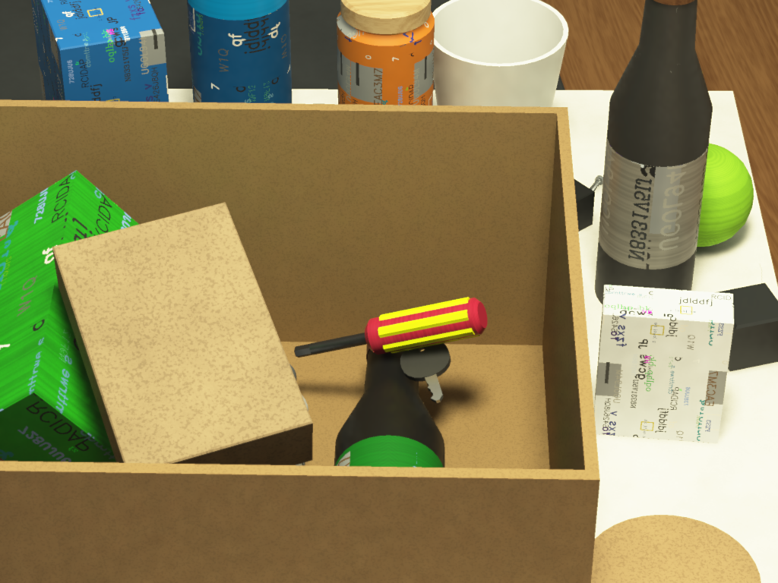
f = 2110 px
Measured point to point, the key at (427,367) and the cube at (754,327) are 203 mm apart.
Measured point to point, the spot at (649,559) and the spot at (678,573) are 18 mm apart.
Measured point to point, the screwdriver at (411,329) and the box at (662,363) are 141 mm apart.
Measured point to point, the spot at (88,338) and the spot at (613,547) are 312 mm apart.
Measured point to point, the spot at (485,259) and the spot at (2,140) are 285 mm apart.
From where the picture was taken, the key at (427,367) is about 1178 mm away.
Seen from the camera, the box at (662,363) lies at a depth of 1175 mm.
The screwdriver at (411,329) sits 1173 mm from the camera.
